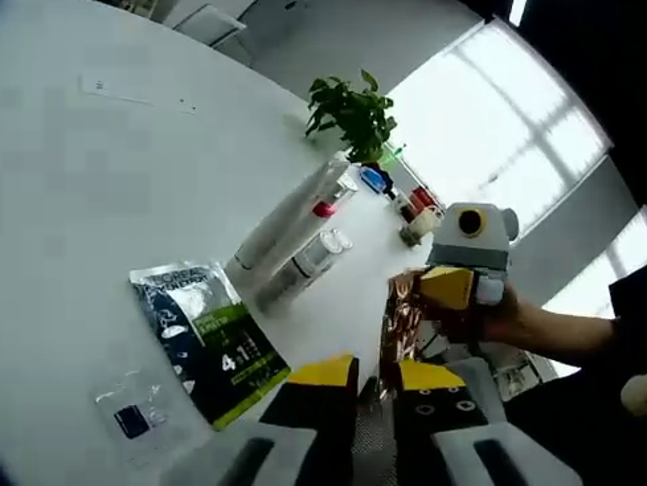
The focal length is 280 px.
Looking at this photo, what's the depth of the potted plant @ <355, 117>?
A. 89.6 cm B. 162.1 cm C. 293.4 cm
A. 89.6 cm

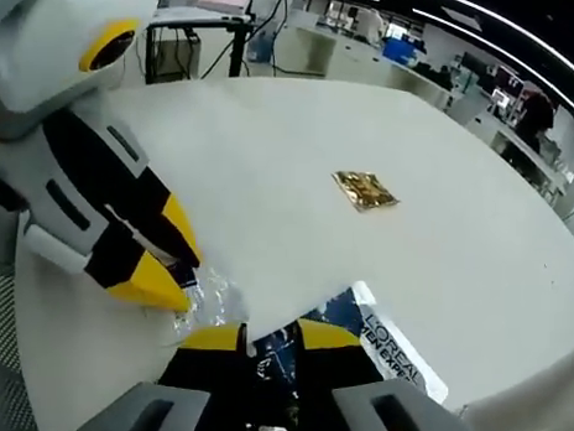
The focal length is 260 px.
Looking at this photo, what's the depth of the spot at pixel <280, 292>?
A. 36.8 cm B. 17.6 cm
B. 17.6 cm

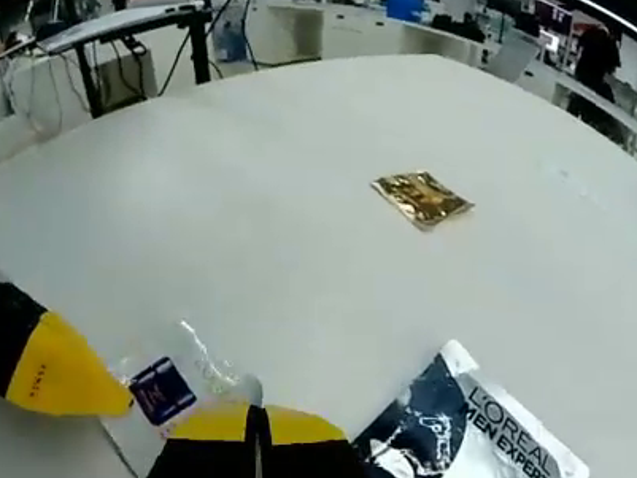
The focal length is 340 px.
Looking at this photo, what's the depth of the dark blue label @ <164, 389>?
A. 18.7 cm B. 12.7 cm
B. 12.7 cm

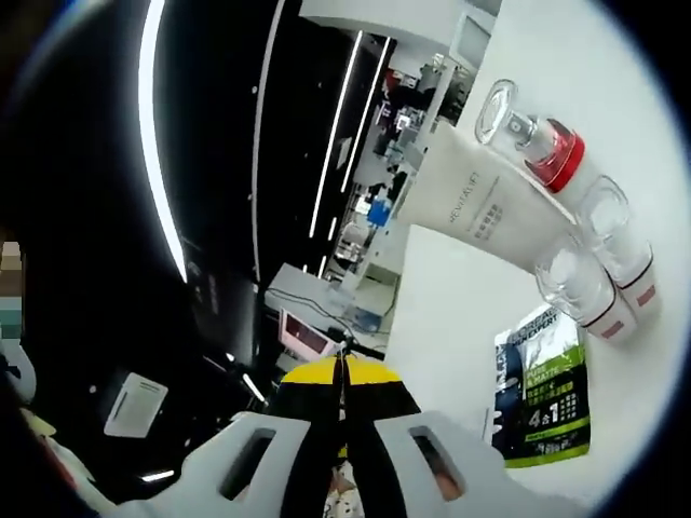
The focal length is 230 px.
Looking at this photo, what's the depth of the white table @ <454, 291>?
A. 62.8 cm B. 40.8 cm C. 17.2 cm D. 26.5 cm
B. 40.8 cm

